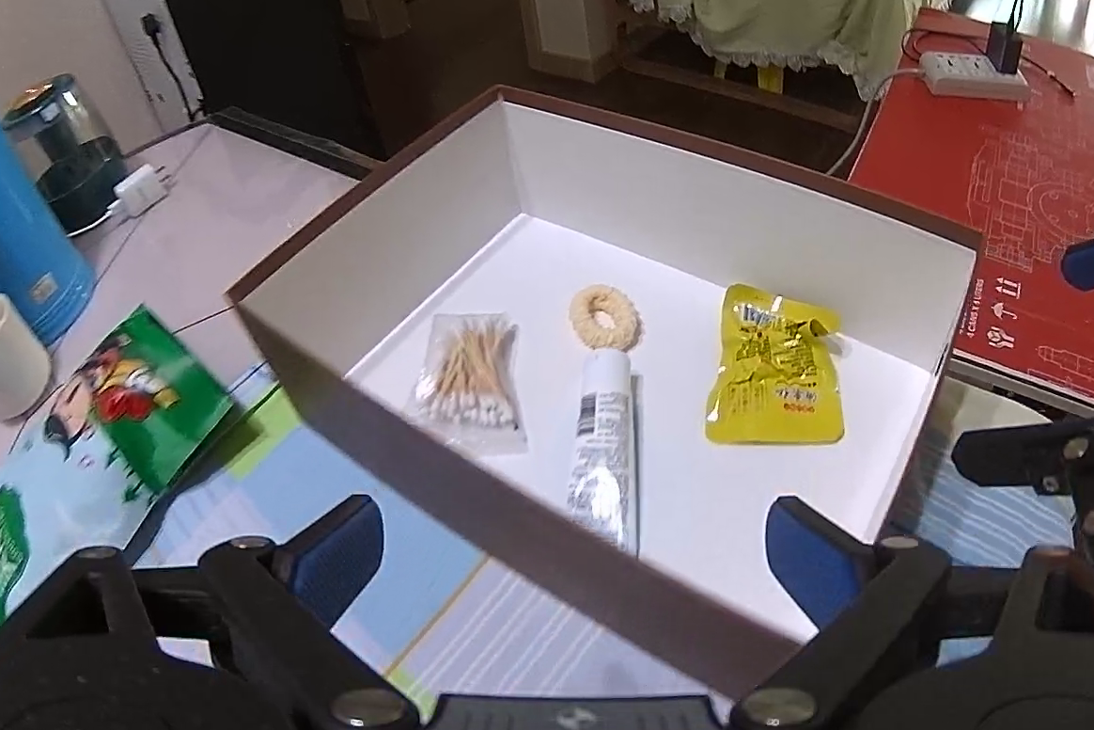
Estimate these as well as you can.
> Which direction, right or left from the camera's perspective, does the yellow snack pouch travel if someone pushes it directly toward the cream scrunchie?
left
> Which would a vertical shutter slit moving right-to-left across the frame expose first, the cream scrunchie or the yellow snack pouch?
the yellow snack pouch
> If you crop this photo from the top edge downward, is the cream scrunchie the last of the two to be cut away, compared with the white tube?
no
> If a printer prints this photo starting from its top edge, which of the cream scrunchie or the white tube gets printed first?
the cream scrunchie
